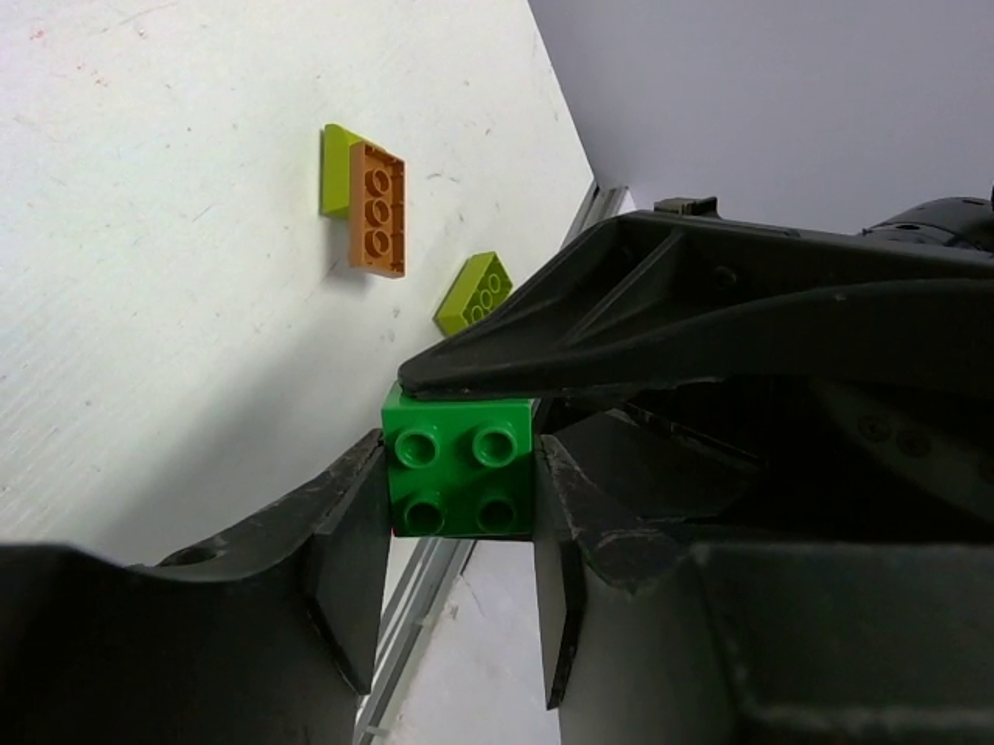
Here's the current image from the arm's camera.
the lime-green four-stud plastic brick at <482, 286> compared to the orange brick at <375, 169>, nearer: the orange brick
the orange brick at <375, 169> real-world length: 64 millimeters
